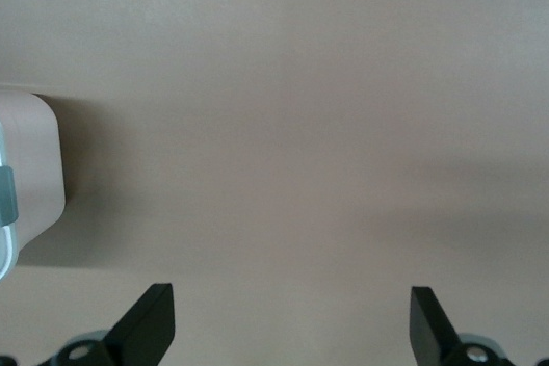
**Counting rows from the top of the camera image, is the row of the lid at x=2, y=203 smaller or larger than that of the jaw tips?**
smaller

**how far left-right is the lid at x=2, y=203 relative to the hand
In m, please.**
left by 0.327 meters

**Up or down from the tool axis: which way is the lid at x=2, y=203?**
down

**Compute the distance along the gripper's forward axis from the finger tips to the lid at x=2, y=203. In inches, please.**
approximately 10.3 inches

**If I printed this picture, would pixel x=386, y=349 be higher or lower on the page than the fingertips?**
lower

